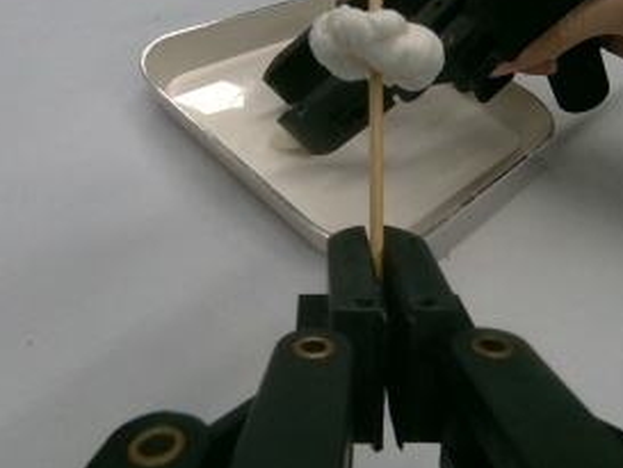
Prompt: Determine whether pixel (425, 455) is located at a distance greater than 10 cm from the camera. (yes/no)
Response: Yes

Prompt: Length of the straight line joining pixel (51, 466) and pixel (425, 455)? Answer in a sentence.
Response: My estimate is 9.9 cm.

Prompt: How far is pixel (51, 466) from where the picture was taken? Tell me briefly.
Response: 12.4 cm from the camera.

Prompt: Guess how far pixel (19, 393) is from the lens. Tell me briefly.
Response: Roughly 13.4 cm.

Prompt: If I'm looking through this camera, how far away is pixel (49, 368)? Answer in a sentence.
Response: It's about 14.0 cm away.

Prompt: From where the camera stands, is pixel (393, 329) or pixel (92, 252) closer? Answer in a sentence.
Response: It looks like pixel (393, 329) is nearer.

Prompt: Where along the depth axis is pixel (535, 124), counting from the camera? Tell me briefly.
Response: Around 23.8 cm.

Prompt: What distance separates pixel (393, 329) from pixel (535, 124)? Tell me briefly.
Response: Straight line: 19.5 cm.

